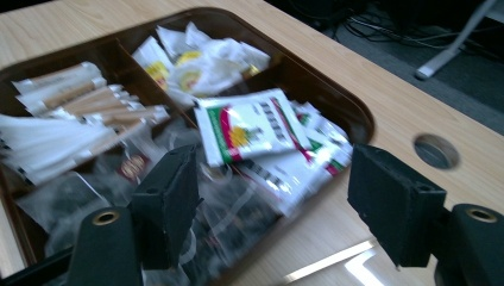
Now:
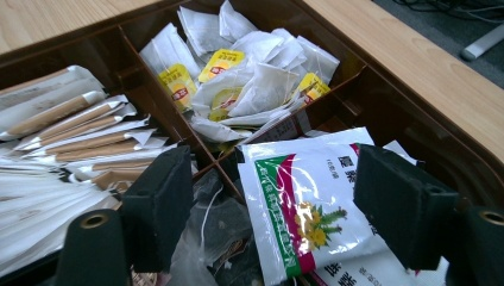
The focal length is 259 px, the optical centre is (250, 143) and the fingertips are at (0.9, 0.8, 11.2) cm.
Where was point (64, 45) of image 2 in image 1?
[79, 50]
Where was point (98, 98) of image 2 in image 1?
[101, 83]
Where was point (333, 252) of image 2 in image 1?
[252, 148]
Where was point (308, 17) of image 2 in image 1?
[250, 32]
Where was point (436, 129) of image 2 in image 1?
[335, 93]
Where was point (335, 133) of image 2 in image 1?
[259, 91]
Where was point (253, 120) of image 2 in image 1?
[208, 90]
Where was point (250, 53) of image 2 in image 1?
[206, 52]
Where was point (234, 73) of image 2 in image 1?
[194, 62]
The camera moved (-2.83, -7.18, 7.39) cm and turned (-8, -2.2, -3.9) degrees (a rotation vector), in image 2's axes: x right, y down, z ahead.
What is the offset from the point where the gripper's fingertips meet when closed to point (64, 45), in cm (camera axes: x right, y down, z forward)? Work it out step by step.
In image 1: (79, 50)
Lens distortion: small
Corrected for the turn = (79, 50) rotated by (8, 2.2, 3.9) degrees = (91, -2)
Parallax in y = -2 - 45 = -47 px
Pixels from centre = -2 - 143 = -145 px
Depth = (focal length * move down - pixels from centre * move ahead) / parallax = (259 * (-7.18) - (-145) * 7.39) / (-47) = (-1859.62 - (-1071.55)) / (-47) = -788.07 / (-47) = 16.8 cm
Right of the camera = (x - centre x) * depth / focal length = (64 - 250) * 16.8 / 259 = -12.1 cm
Down from the camera = (y - centre y) * depth / focal length = (45 - 143) * 16.8 / 259 = -6.4 cm
From the fingertips = (right, down, depth) - fingertips = (-12.1, -6.4, 16.8) - (0.9, 0.8, 11.2) = (-13.0, -7.2, 5.6) cm
Between the fingers? no
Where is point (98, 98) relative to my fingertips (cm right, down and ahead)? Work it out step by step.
In image 1: (101, 83)
Lens distortion: small
Corrected for the turn = (101, 83) rotated by (8, 2.2, 3.9) degrees = (113, 35)
Parallax in y = 35 - 98 = -63 px
Pixels from centre = 35 - 143 = -108 px
Depth = (focal length * move down - pixels from centre * move ahead) / parallax = (259 * (-7.18) - (-108) * 7.39) / (-63) = (-1859.62 - (-798.12)) / (-63) = -1061.5 / (-63) = 16.8 cm
Right of the camera ~ -10.0 cm
Down from the camera ~ -3.0 cm
From the fingertips = (right, down, depth) - fingertips = (-10.0, -3.0, 16.8) - (0.9, 0.8, 11.2) = (-10.9, -3.8, 5.6) cm
Between the fingers? no
